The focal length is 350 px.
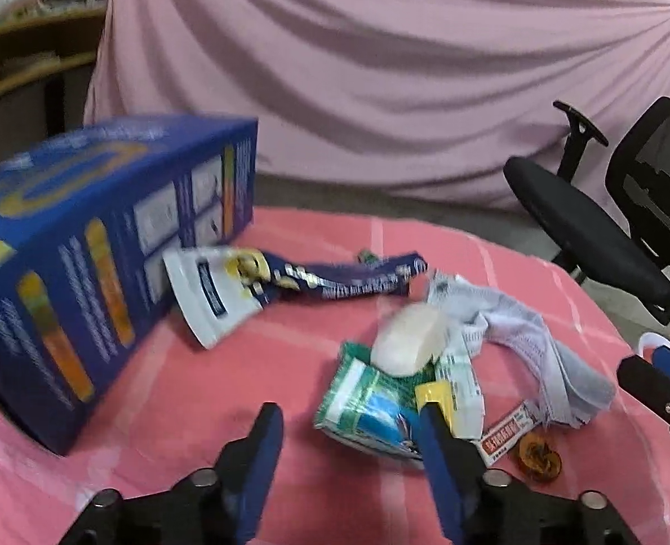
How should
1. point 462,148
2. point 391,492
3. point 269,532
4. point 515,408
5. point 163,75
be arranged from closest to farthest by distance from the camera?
point 269,532 → point 391,492 → point 515,408 → point 163,75 → point 462,148

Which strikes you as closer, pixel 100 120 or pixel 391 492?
pixel 391 492

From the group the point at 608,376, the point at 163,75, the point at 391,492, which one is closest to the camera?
the point at 391,492

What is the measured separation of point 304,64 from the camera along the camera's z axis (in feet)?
2.539

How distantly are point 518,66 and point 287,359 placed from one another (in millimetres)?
1027

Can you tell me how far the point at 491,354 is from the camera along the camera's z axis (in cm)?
19.9

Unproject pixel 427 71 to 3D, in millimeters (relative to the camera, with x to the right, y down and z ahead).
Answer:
(235, -546, 791)

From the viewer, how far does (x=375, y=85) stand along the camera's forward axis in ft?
2.682

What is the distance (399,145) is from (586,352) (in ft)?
2.615

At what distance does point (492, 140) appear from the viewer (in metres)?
0.895

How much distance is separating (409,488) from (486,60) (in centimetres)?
100.5

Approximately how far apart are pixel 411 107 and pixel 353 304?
831mm

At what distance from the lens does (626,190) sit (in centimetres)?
75.2

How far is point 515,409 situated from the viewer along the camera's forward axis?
16.2cm

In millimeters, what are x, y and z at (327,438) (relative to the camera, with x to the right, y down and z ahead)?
(-3, 65, 126)

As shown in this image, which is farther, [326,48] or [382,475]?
[326,48]

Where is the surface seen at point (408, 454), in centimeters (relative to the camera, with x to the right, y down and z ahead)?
(2.9, 7.1, 12.0)

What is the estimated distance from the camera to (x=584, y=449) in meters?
0.148

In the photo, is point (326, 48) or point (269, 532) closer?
point (269, 532)

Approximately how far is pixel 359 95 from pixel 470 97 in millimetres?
308

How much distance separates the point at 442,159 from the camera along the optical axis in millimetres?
931

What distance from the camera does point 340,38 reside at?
736mm

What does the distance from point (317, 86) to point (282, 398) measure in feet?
2.838
